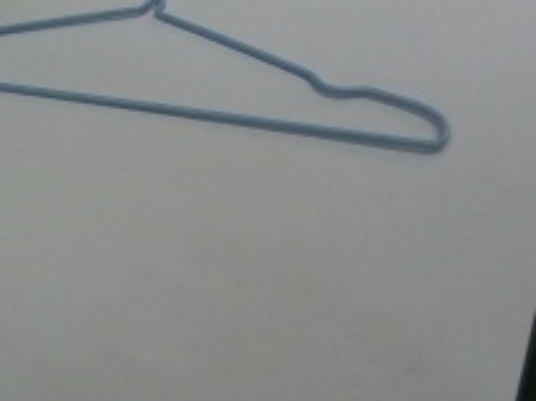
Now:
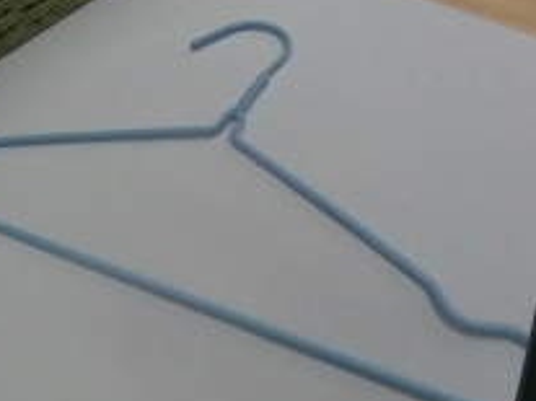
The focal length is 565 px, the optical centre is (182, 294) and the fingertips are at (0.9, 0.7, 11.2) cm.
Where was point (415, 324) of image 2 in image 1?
[298, 99]
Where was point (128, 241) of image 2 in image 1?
[81, 81]
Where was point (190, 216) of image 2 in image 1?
[128, 61]
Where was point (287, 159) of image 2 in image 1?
[201, 21]
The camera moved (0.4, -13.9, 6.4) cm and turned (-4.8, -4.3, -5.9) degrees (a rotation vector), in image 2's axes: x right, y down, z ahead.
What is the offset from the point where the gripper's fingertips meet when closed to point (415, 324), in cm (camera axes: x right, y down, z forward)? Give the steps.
Match in image 1: (298, 99)
Lens distortion: small
Without the rotation = (298, 99) rotated by (4.8, 4.3, 5.9) degrees = (371, 56)
Disparity in y = 56 - 324 = -268 px
Pixels from centre = 56 - 294 = -238 px
Depth = (focal length * move down - pixels from centre * move ahead) / disparity = (565 * (-13.9) - (-238) * 6.4) / (-268) = (-7853.5 - (-1523.2)) / (-268) = -6330.3 / (-268) = 23.6 cm
Right of the camera = (x - centre x) * depth / focal length = (415 - 182) * 23.6 / 565 = 9.7 cm
Down from the camera = (y - centre y) * depth / focal length = (324 - 294) * 23.6 / 565 = 1.3 cm
From the fingertips = (right, down, depth) - fingertips = (9.7, 1.3, 23.6) - (0.9, 0.7, 11.2) = (8.8, 0.6, 12.4) cm
Between the fingers? no
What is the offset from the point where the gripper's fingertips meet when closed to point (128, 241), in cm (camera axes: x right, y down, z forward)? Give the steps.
Match in image 1: (81, 81)
Lens distortion: small
Without the rotation = (81, 81) rotated by (4.8, 4.3, 5.9) degrees = (147, 20)
Disparity in y = 20 - 241 = -221 px
Pixels from centre = 20 - 294 = -274 px
Depth = (focal length * move down - pixels from centre * move ahead) / disparity = (565 * (-13.9) - (-274) * 6.4) / (-221) = (-7853.5 - (-1753.6)) / (-221) = -6099.9 / (-221) = 27.6 cm
Right of the camera = (x - centre x) * depth / focal length = (128 - 182) * 27.6 / 565 = -2.6 cm
Down from the camera = (y - centre y) * depth / focal length = (241 - 294) * 27.6 / 565 = -2.6 cm
From the fingertips = (right, down, depth) - fingertips = (-2.6, -2.6, 27.6) - (0.9, 0.7, 11.2) = (-3.5, -3.3, 16.4) cm
Between the fingers? no
